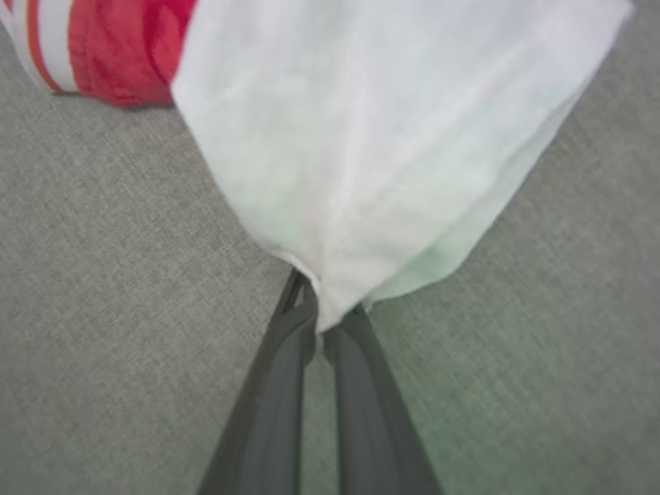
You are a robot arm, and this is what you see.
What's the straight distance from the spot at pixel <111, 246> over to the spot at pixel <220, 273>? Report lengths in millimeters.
Approximately 37 millimeters

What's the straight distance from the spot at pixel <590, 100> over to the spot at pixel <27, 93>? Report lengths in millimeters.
Approximately 188 millimeters

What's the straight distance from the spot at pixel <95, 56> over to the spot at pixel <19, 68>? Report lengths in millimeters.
Approximately 44 millimeters

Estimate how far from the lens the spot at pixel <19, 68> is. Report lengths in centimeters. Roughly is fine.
Approximately 11 centimeters

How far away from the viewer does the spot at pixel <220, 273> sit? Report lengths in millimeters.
Approximately 102 millimeters

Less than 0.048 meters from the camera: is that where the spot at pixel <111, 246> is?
No

